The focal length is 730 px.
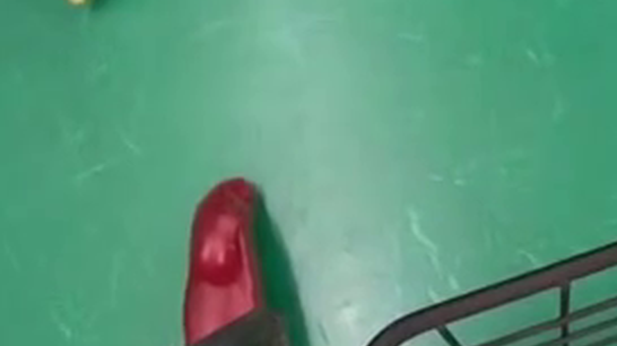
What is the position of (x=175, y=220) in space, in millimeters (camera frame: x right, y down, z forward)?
(-53, 20, 320)

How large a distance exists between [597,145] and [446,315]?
15.6 centimetres

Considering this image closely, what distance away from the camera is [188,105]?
33.1 centimetres

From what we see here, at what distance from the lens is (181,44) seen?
33.9cm

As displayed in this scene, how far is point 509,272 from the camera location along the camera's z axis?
277 mm

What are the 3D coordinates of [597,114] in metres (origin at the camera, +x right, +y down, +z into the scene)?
(0.116, -0.024, 0.282)

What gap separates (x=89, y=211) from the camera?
33.1 centimetres

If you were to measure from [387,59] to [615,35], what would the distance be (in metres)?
0.095

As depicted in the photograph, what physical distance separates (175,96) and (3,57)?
83mm

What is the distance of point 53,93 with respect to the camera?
1.147 feet

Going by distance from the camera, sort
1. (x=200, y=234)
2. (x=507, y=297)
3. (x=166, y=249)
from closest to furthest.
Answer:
(x=507, y=297) → (x=200, y=234) → (x=166, y=249)

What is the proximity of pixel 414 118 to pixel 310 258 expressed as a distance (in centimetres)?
7.1

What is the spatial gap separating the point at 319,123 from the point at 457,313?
16.9 centimetres

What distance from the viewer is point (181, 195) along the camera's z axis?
0.322 m

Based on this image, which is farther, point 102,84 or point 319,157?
point 102,84

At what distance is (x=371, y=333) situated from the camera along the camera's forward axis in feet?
0.938

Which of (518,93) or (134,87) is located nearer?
(518,93)

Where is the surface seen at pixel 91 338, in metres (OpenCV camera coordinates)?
(-0.086, 0.067, 0.316)

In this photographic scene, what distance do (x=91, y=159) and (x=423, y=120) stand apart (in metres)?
0.142

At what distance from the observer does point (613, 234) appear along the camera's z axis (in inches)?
10.60

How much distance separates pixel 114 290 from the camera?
319 millimetres

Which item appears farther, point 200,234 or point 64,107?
point 64,107

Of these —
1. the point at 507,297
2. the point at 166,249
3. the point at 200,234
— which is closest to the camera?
the point at 507,297
